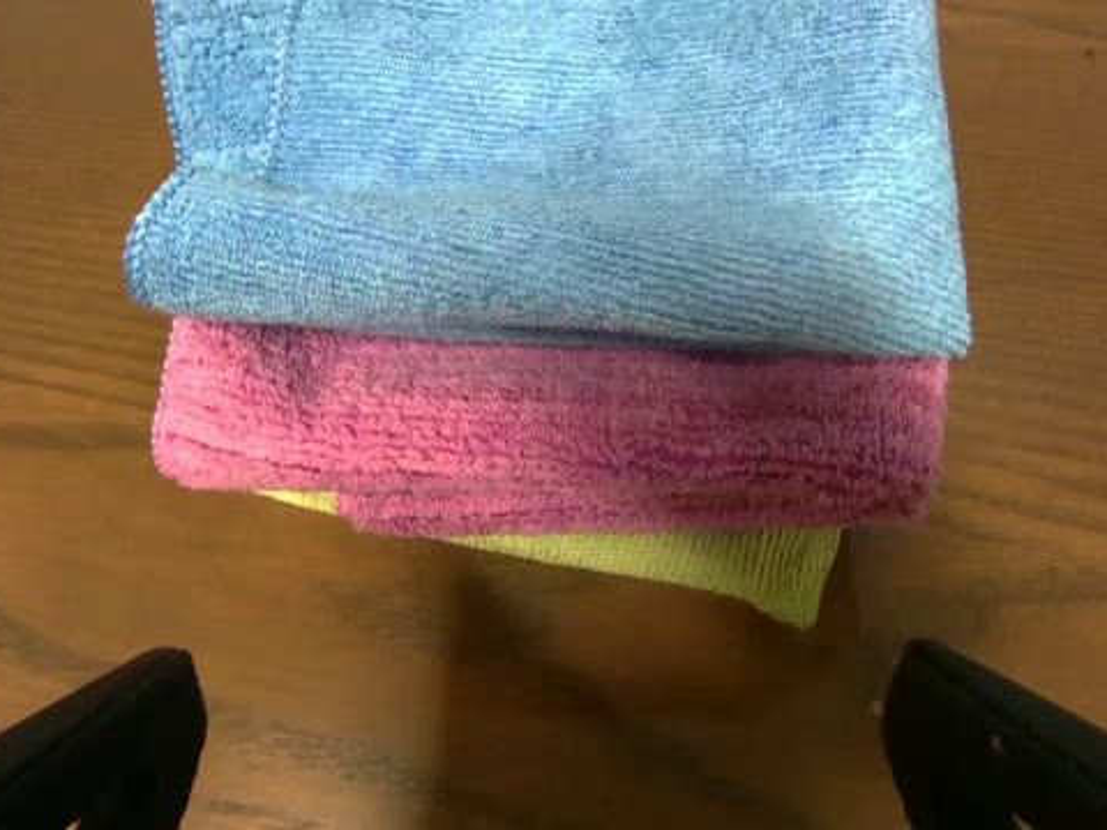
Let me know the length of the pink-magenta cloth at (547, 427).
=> It measures roughly 0.152 m.
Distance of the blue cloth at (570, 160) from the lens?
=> The camera is 0.143 m from the blue cloth at (570, 160).
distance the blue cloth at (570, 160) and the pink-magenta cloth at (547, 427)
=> Roughly 0.051 m.
